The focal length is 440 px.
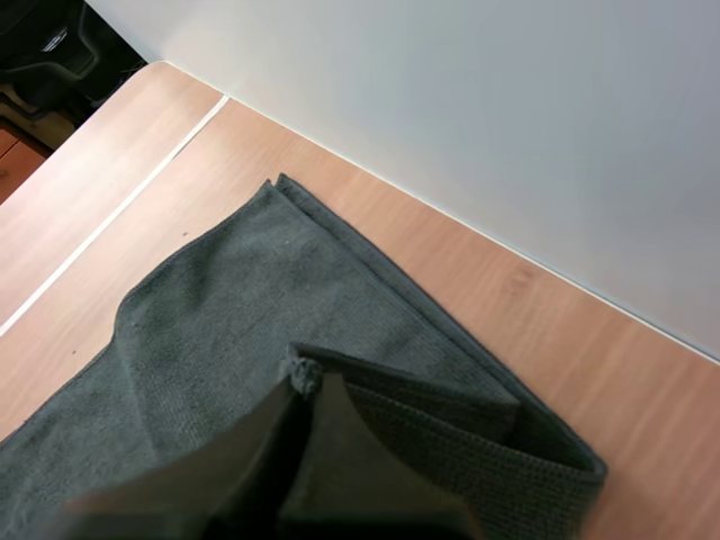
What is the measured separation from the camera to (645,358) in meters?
0.169

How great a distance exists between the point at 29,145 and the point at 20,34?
18.41 inches

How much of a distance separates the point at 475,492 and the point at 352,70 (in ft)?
0.528

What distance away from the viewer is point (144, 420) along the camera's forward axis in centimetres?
25.8

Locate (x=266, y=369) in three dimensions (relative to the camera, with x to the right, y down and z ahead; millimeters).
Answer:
(-54, 52, 239)

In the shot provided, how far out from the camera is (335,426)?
0.269ft

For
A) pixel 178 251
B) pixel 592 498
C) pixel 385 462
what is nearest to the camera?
pixel 385 462

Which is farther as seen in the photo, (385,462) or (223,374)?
(223,374)

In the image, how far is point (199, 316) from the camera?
0.921 feet

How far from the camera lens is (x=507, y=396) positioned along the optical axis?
0.600 ft

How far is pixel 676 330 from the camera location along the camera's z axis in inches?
6.34

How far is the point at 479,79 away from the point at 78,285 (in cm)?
37.6

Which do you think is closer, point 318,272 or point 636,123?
point 636,123

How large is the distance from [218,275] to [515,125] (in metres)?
0.223

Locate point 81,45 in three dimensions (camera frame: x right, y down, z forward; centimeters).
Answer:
(-102.2, -82.6, 155.7)

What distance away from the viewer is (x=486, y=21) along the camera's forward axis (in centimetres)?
10.2

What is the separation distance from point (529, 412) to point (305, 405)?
0.116 metres

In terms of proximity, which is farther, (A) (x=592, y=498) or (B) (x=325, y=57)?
(B) (x=325, y=57)

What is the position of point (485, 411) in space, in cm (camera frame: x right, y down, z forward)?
(4.6, 5.3, 16.6)

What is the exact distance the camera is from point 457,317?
0.211 m

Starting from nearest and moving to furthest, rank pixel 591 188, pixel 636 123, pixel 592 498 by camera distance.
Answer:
pixel 636 123
pixel 591 188
pixel 592 498

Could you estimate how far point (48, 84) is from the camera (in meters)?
1.554

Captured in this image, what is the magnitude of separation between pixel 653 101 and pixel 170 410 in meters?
0.265
